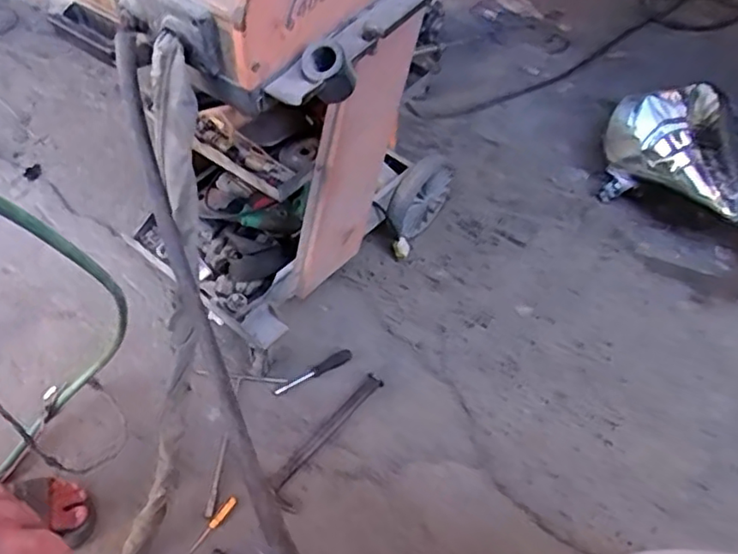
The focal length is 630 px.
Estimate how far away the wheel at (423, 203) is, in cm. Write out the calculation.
Opposite edges: (443, 158), (395, 236)
Real size ~ 19.3 cm
Apparent size = sqrt((443 - 395)**2 + (236 - 158)**2) = 92 px
Distance from the camera = focal length * real size / apparent size = 630 * 19.3 / 92 = 132.2 cm
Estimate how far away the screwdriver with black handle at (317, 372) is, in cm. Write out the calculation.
Opposite edges: (273, 395), (351, 352)
Real size ~ 17.0 cm
Apparent size = sqrt((351 - 273)**2 + (395 - 352)**2) = 89 px
Distance from the camera = focal length * real size / apparent size = 630 * 17.0 / 89 = 120.3 cm
